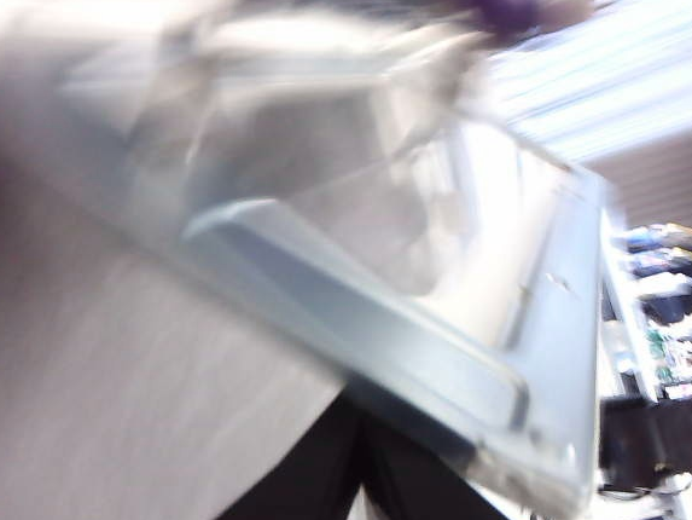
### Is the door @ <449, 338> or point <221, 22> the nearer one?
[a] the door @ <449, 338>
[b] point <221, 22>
a

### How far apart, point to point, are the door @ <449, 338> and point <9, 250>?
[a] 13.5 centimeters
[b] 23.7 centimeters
a

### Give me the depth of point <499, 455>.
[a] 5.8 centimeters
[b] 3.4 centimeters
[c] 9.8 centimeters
c

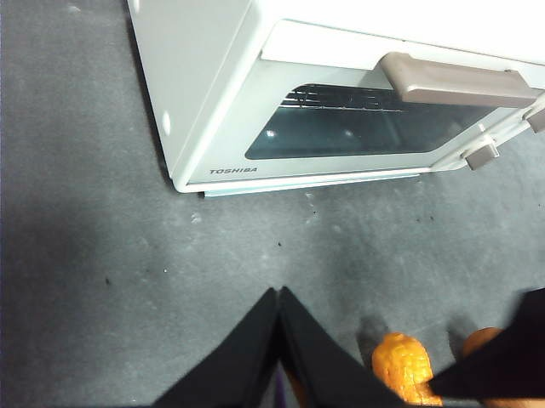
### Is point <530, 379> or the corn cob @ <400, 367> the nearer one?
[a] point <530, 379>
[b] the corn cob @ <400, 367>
a

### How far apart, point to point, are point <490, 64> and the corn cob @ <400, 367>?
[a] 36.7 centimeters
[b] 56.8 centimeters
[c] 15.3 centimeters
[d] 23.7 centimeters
d

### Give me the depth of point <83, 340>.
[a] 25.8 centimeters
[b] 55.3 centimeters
a

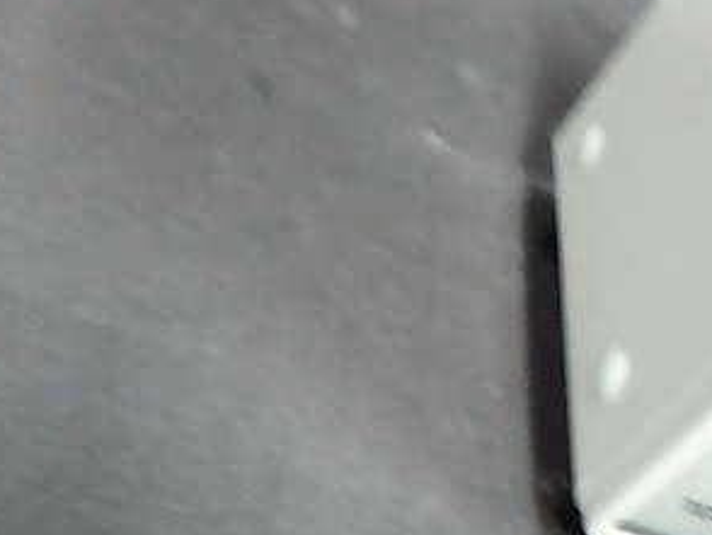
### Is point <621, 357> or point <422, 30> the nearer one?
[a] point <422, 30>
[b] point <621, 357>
b

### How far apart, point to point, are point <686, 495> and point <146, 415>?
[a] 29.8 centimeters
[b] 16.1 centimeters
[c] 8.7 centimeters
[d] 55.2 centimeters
b

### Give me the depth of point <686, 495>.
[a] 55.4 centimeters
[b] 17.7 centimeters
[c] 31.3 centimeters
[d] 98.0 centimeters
c

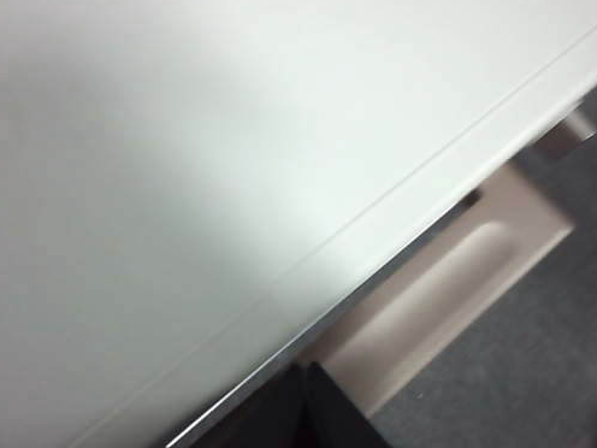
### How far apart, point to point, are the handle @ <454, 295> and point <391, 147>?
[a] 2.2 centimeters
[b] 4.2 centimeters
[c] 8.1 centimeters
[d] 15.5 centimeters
b

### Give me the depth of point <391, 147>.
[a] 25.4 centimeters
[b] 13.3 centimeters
b

